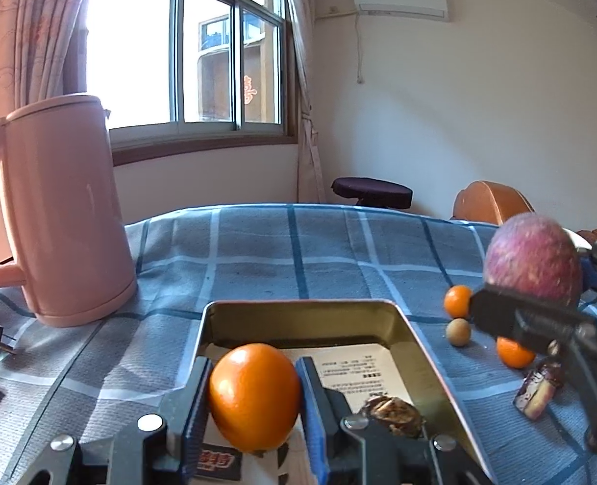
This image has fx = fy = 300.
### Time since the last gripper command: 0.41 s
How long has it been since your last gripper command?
It has been 0.41 s since the last gripper command.

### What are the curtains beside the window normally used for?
They are used to block light and give privacy.

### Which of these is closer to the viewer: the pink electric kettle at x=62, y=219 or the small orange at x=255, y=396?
the small orange

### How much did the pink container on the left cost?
Can't tell from a photo.

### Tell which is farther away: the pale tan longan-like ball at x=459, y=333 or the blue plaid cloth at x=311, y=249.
the blue plaid cloth

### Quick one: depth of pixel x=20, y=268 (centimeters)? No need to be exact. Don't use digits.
twenty centimetres

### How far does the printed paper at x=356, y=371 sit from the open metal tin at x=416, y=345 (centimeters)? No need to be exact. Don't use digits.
five centimetres

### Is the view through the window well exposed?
No, much of it is overexposed and washed out to white.

